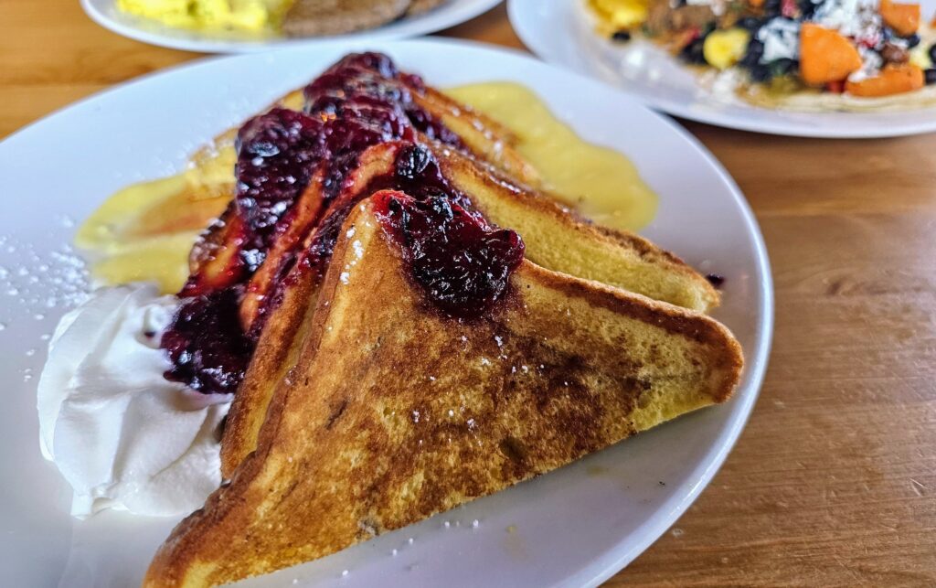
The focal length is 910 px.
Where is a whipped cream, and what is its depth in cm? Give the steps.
Location: (125, 410)
Edges: (90, 298), (161, 515)
Size in pixels = √((161 - 90)² + (515 - 298)²) = 228 px
True size ≈ 5.9 cm
Depth = focal length · true size / size in pixels = 910 · 5.9 / 228 = 23.5 cm
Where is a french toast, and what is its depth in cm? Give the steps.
Location: (327, 193)
Edges: (193, 272), (679, 261)
Size in pixels = √((679 - 193)² + (272 - 261)²) = 486 px
True size ≈ 13.8 cm
Depth = focal length · true size / size in pixels = 910 · 13.8 / 486 = 25.8 cm
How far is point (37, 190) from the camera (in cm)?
31.5
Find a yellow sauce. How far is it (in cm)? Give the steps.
Location: (206, 190)
Edges: (75, 237), (618, 153)
Size in pixels = √((618 - 75)² + (237 - 153)²) = 549 px
True size ≈ 19.3 cm
Depth = focal length · true size / size in pixels = 910 · 19.3 / 549 = 32.0 cm
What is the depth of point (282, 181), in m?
0.272
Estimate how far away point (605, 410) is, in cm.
23.1
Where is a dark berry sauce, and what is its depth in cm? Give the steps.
Location: (273, 194)
Edges: (169, 379), (394, 68)
Size in pixels = √((394 - 169)² + (379 - 68)²) = 384 px
True size ≈ 11.5 cm
Depth = focal length · true size / size in pixels = 910 · 11.5 / 384 = 27.3 cm
